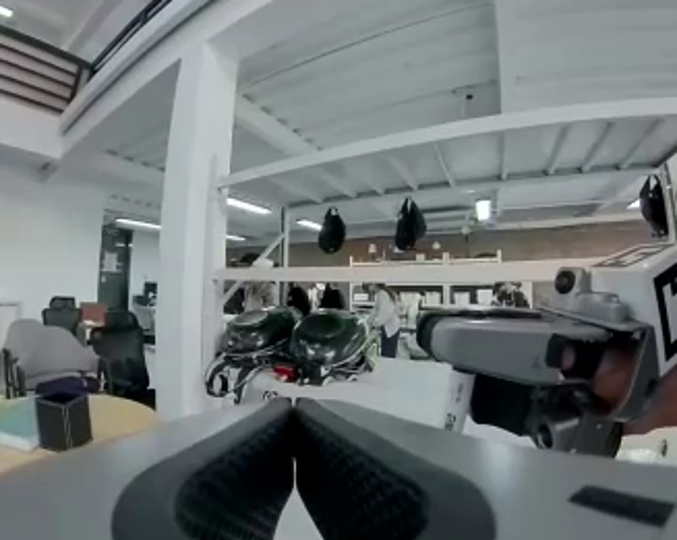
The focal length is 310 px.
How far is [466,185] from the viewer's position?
4.560 ft

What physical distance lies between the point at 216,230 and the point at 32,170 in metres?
3.832

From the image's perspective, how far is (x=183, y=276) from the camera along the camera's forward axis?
4.122 ft

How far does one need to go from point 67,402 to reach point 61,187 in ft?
14.387

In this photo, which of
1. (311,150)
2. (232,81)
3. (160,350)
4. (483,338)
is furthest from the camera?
(311,150)

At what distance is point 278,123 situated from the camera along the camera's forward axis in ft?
8.674

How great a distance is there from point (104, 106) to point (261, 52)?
4.563 feet

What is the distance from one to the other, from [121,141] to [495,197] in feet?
16.104

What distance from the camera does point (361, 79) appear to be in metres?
2.122

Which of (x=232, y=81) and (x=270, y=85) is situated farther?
(x=270, y=85)

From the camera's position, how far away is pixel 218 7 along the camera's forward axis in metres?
1.278

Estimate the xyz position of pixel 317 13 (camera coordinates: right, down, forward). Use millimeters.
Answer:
(-60, -1228, 1222)

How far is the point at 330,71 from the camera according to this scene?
2.013 metres

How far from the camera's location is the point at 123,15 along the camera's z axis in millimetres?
3046

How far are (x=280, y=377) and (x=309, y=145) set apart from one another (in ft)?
8.752

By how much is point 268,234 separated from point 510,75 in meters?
3.903

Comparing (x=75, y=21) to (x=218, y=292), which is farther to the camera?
(x=75, y=21)

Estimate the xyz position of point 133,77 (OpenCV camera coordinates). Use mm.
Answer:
(-1409, -1355, 1659)

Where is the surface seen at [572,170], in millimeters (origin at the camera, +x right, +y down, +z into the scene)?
(1067, -420, 1237)

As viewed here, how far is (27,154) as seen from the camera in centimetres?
212.2

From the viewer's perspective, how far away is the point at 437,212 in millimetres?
4937

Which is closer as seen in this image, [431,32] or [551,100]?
[431,32]

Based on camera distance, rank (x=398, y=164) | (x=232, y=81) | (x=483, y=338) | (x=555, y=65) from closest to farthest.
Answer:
(x=483, y=338) < (x=398, y=164) < (x=232, y=81) < (x=555, y=65)
